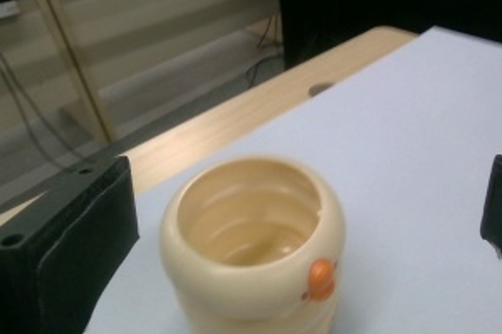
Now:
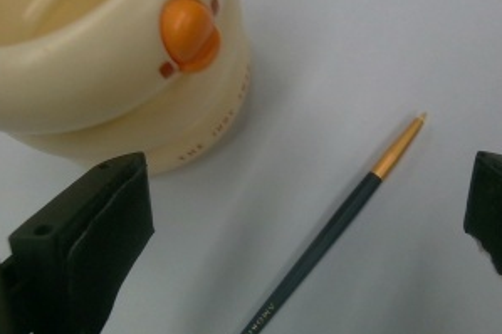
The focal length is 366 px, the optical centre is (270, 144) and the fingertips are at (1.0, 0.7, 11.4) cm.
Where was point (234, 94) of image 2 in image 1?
[328, 323]
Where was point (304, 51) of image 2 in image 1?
[381, 303]
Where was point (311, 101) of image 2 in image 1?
out of view
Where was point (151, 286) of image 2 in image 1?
out of view
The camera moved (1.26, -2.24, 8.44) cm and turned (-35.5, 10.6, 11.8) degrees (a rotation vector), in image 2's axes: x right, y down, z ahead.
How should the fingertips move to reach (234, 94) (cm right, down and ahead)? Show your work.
Match in image 1: (328, 323)
Lens distortion: small
Without the rotation = (328, 323) rotated by (35.5, -10.6, -11.8) degrees = (265, 76)
Disparity in x = 265 - 234 = 31 px
Pixels from centre = 265 - 270 = -5 px
Depth = (focal length * move right - pixels from centre * move ahead) / disparity = (366 * 1.26 - (-5) * 8.44) / 31 = (461.16 - (-42.2)) / 31 = 503.36 / 31 = 16.2 cm
Right of the camera = (x - centre x) * depth / focal length = (234 - 270) * 16.2 / 366 = -1.6 cm
Down from the camera = (y - centre y) * depth / focal length = (94 - 144) * 16.2 / 366 = -2.2 cm
From the fingertips = (right, down, depth) - fingertips = (-1.6, -2.2, 16.2) - (1.0, 0.7, 11.4) = (-2.6, -2.9, 4.8) cm
Between the fingers? no
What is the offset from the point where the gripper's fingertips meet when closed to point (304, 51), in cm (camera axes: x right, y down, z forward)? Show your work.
Match in image 1: (381, 303)
Lens distortion: small
Without the rotation = (381, 303) rotated by (35.5, -10.6, -11.8) degrees = (310, 49)
Disparity in x = 310 - 304 = 6 px, too small to triangulate
Estimated depth: about 18.8 cm
Right of the camera = (x - centre x) * depth / focal length = (304 - 270) * 18.8 / 366 = 1.7 cm
Down from the camera = (y - centre y) * depth / focal length = (51 - 144) * 18.8 / 366 = -4.8 cm
From the fingertips = (right, down, depth) - fingertips = (1.7, -4.8, 18.8) - (1.0, 0.7, 11.4) = (0.7, -5.5, 7.4) cm
Between the fingers? no
